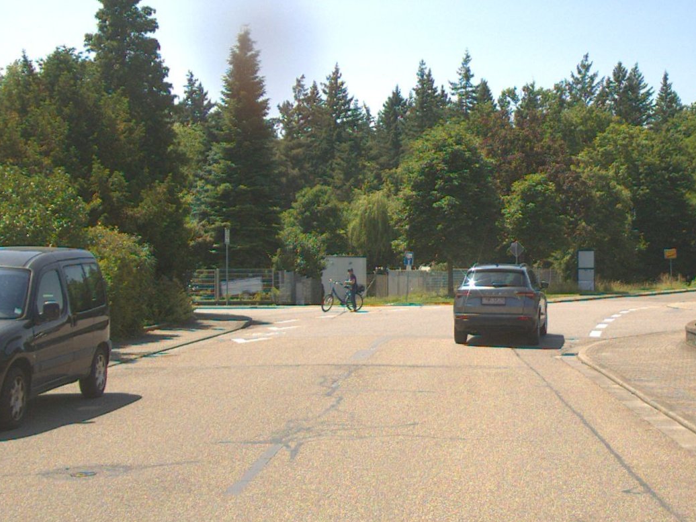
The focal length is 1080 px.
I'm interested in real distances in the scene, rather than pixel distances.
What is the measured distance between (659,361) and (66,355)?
9.40 meters

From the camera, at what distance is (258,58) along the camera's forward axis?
58062 millimetres

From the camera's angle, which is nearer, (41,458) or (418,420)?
(41,458)

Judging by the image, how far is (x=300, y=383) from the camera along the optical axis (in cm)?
1478

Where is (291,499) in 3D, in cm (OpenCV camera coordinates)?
(-38, 154, 741)

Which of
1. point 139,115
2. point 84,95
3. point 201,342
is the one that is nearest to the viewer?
point 201,342

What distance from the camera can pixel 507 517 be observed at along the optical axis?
21.9 feet

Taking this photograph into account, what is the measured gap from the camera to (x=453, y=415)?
11417 millimetres

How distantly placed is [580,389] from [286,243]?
1771 inches

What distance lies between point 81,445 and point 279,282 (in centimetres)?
4491

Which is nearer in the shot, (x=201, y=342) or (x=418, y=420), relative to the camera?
(x=418, y=420)

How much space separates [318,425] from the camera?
1087 cm

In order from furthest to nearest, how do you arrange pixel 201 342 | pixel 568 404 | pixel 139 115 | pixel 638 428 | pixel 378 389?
pixel 139 115 > pixel 201 342 > pixel 378 389 > pixel 568 404 > pixel 638 428

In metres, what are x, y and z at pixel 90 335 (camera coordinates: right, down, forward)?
(-3.03, 0.84, 13.19)

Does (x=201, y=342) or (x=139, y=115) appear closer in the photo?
(x=201, y=342)

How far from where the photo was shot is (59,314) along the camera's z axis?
39.0ft

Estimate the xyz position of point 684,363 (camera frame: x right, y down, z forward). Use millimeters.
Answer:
(5302, 1540, 16721)

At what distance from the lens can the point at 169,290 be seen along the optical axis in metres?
30.4

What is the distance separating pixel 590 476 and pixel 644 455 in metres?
1.10

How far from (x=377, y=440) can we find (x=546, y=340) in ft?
45.5

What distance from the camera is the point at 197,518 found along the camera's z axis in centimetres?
690

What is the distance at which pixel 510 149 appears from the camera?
240ft

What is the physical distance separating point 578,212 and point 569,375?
53633 mm
